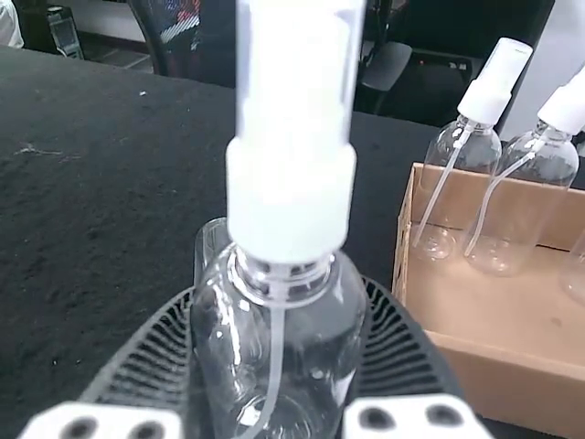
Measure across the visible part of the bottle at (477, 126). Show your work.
Physical size ~ 13.7 cm
Edges: (414, 253), (520, 42)
Apparent size = sqrt((520 - 414)**2 + (253 - 42)**2) = 236 px
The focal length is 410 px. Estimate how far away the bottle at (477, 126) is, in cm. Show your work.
Distance from the camera = focal length * physical size / apparent size = 410 * 13.7 / 236 = 23.8 cm
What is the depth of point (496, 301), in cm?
25.4
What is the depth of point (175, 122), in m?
0.40
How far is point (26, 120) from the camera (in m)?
0.40
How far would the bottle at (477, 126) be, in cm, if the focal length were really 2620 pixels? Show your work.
Distance from the camera = focal length * physical size / apparent size = 2620 * 13.7 / 236 = 152.1 cm
